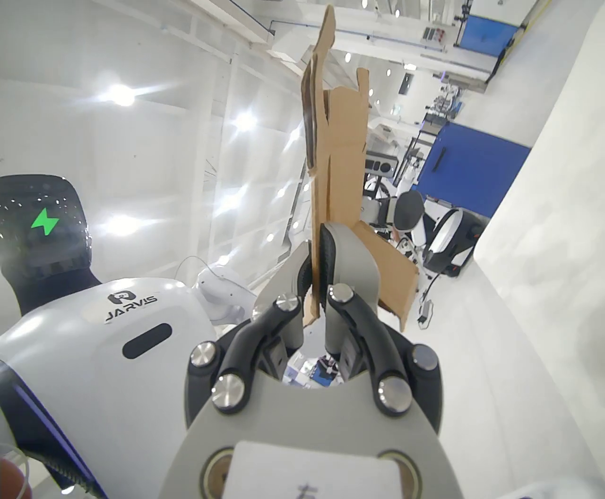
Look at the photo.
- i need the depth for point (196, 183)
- 4.19 metres.
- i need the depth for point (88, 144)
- 2.75 metres.
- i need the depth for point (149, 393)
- 0.28 metres.
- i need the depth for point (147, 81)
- 3.04 metres.
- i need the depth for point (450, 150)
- 1.24 metres.
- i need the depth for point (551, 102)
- 1.89 metres.
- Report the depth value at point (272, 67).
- 4.69 metres.
